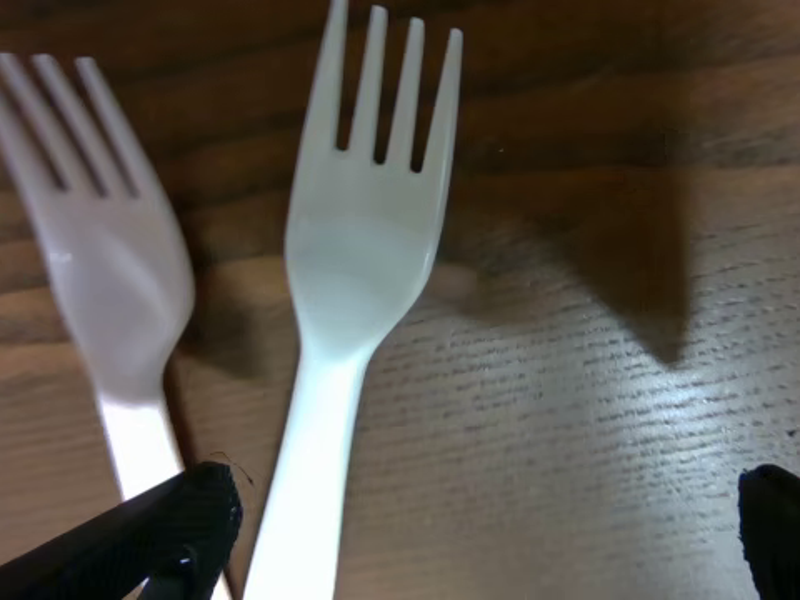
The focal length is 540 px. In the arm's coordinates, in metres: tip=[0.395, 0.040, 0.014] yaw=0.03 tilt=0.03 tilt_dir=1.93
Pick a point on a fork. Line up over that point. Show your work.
Fork: at (94, 197)
Going straight down, the gripper lands at: (477, 407)
Gap right in the picture ≈ -0.071 m
Gap up in the picture ≈ 0.046 m
Picture right, in the arm's axes = (cos(yaw), sin(yaw)) = (cos(0.03), sin(0.03)) = (1.000, 0.030)
Picture up, in the arm's axes = (-sin(yaw), cos(yaw)) = (-0.030, 1.000)
Move = gap right * picture right + gap up * picture up = -0.071 * (1.000, 0.030) + 0.046 * (-0.030, 1.000) = (-0.072, 0.044) m
New position = tip + move = (0.395, 0.040) + (-0.072, 0.044) = (0.323, 0.084) m
Length of the move = sqrt((-0.072)^2 + 0.044^2) = 0.084 m
Already lined up (within 0.02 m)? 0.084 >= 0.02, so no
